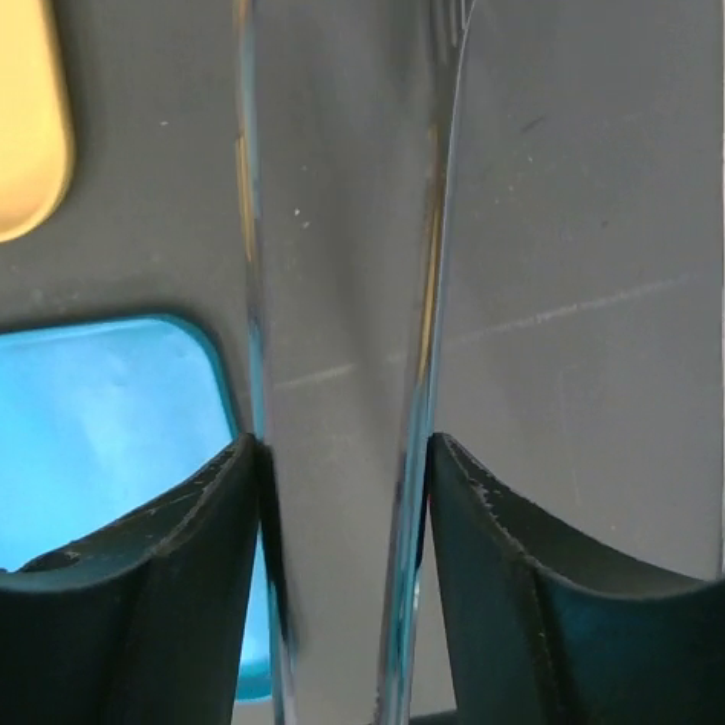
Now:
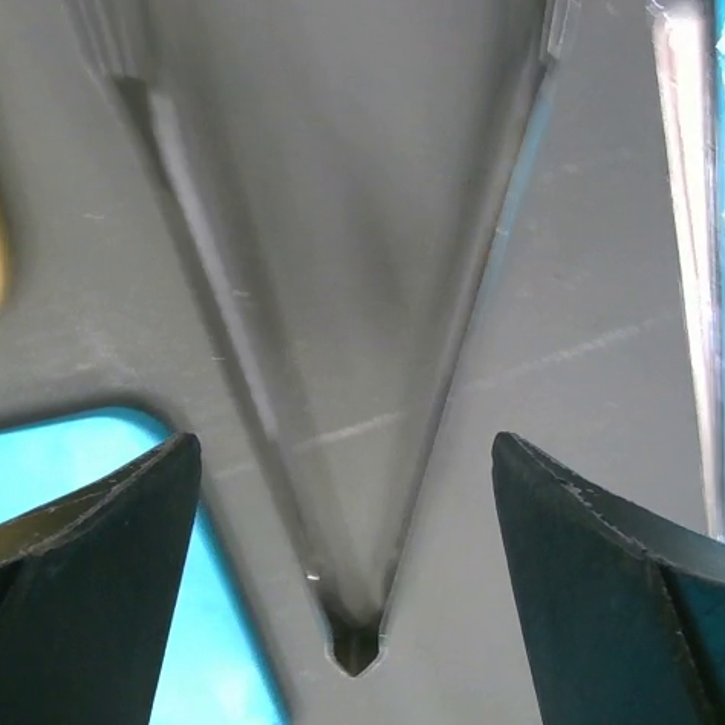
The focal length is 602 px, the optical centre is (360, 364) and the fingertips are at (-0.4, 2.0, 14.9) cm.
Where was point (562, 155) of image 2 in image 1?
[620, 103]
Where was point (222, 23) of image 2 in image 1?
out of view
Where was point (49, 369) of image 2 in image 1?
[104, 269]
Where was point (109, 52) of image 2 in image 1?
out of view
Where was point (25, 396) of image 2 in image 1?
[77, 295]
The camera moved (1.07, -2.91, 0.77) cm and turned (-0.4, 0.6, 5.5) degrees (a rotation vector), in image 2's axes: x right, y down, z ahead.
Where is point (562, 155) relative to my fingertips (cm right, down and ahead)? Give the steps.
Match in image 1: (620, 103)
Lens distortion: small
Without the rotation = (620, 103) rotated by (0.4, -0.6, -5.5) degrees = (587, 76)
Parallax in y = 76 - 155 = -79 px
Pixels from centre = 76 - 364 = -288 px
Depth = (focal length × move down - pixels from centre × move ahead) / parallax = (602 × (-2.91) - (-288) × 0.77) / (-79) = (-1751.82 - (-221.76)) / (-79) = -1530.06 / (-79) = 19.4 cm
Right of the camera = (x - centre x) × depth / focal length = (562 - 360) × 19.4 / 602 = 6.5 cm
Down from the camera = (y - centre y) × depth / focal length = (155 - 364) × 19.4 / 602 = -6.7 cm
Offset = (right, down, depth) - fingertips = (6.5, -6.7, 19.4) - (-0.4, 2.0, 14.9) = (6.9, -8.7, 4.5) cm
Between the fingers? no
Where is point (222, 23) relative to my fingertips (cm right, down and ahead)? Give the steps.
Match in image 1: out of view, so can't triangulate
Depth by eye ≈ 17.5 cm
Right of the camera = (x - centre x) × depth / focal length = (222 - 360) × 17.5 / 602 = -4.0 cm
Down from the camera = (y - centre y) × depth / focal length = (23 - 364) × 17.5 / 602 = -9.9 cm
Offset = (right, down, depth) - fingertips = (-4.0, -9.9, 17.5) - (-0.4, 2.0, 14.9) = (-3.6, -11.9, 2.6) cm
Between the fingers? no
